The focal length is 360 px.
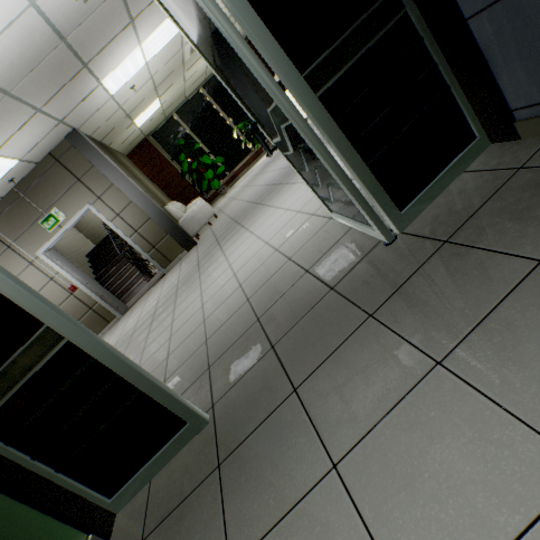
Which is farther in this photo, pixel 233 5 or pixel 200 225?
pixel 200 225

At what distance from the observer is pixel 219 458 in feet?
5.54

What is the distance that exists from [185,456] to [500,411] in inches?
63.8

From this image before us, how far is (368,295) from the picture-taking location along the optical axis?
179 cm

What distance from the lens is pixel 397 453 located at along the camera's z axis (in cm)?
104

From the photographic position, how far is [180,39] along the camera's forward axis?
8302 millimetres

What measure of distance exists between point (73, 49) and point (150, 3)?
1541 millimetres

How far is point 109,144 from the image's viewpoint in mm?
10661

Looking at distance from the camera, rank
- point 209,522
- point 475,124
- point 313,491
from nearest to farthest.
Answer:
point 313,491 < point 209,522 < point 475,124

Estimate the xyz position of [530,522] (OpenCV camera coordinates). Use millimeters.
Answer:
(558, 541, 698)

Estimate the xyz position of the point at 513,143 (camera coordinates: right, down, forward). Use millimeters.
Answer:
(1299, -669, 1845)

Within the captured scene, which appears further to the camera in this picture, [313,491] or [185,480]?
[185,480]

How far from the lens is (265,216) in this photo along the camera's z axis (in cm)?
522

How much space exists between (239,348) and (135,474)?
934mm

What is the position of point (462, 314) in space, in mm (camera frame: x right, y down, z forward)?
(705, 164, 1250)

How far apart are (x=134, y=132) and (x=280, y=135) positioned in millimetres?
10957

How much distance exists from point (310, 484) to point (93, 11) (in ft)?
19.8

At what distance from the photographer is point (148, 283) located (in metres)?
10.1

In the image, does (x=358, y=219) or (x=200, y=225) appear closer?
(x=358, y=219)

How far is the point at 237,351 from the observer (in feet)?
8.05

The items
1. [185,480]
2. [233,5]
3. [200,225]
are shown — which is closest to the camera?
[233,5]

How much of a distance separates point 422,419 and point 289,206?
3.77 m

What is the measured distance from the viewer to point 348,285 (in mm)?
2012
